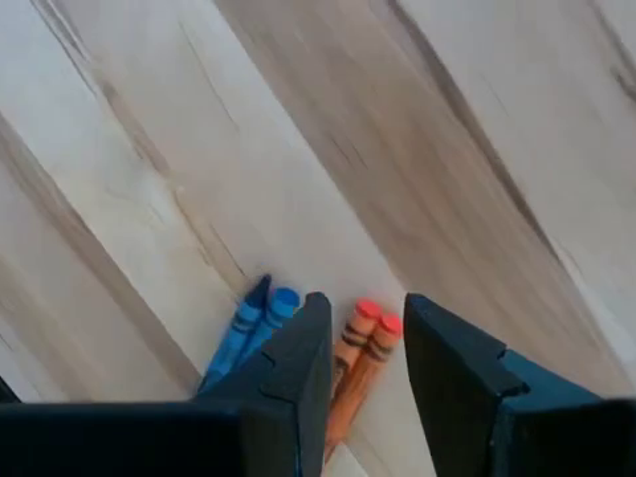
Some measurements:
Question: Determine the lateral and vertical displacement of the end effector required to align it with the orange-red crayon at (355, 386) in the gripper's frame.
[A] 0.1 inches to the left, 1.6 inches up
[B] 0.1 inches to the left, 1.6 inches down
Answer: B

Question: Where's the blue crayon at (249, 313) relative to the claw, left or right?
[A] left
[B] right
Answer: A

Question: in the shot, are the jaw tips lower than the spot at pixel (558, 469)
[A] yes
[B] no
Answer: B

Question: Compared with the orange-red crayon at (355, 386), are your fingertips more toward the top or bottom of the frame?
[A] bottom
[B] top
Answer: B

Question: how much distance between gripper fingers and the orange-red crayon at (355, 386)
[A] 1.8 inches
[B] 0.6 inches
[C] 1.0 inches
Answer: A

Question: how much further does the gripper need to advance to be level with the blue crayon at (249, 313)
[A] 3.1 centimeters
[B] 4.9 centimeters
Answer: A

